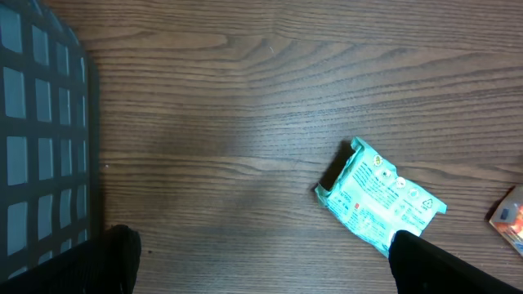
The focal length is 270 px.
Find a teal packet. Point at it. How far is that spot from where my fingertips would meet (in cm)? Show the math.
Where the fingertips would meet: at (259, 242), depth ≈ 9.5 cm
Teal packet: at (378, 202), depth ≈ 25.0 cm
Forward = object depth - fingertip depth = 25.0 - 9.5 = 15.5 cm
Right of the fingertips ≈ 11.1 cm
Down from the fingertips ≈ 1.8 cm
Distance = √(forward² + right² + down²) = √(15.5² + 11.1² + 1.8²) = 19.1 cm
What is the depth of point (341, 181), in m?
0.236
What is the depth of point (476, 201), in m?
0.279
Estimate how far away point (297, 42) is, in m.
0.270
